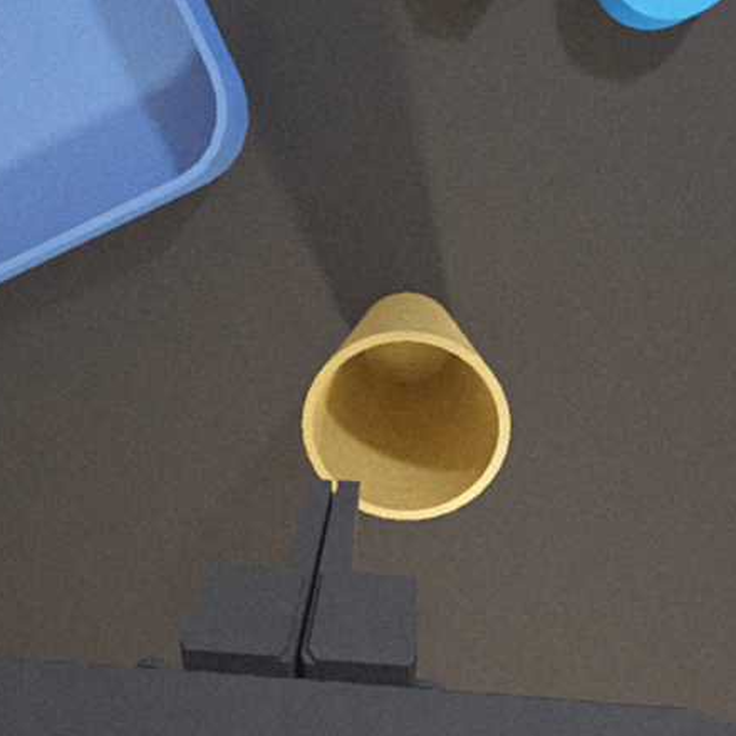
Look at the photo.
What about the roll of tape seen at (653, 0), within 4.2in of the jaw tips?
no
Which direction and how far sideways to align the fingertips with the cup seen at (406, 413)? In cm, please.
right: 1.5cm
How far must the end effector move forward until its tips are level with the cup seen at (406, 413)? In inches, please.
5.1in
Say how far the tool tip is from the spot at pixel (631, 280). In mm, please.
201mm
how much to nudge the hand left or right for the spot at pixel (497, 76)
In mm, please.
right: 50mm
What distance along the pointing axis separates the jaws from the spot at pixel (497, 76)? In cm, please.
16.7cm
